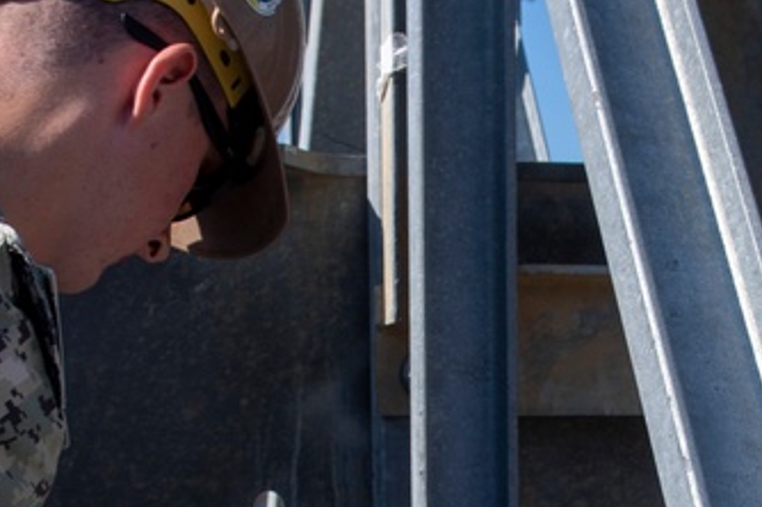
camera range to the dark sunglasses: 162 cm.
